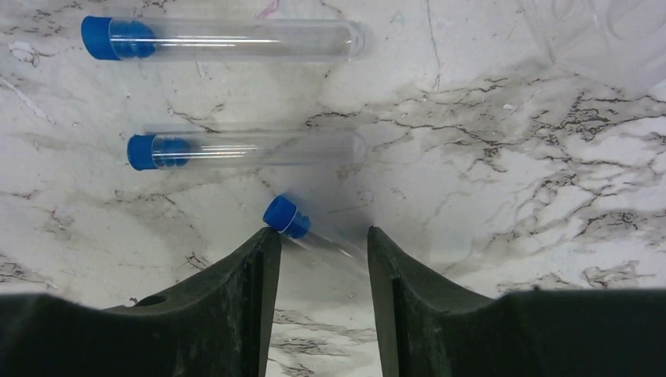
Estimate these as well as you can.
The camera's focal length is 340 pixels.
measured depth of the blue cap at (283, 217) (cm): 14.1
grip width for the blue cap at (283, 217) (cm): 1.2
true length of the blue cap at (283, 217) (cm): 2.0
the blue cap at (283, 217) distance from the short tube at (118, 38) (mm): 82
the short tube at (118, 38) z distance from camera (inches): 3.9
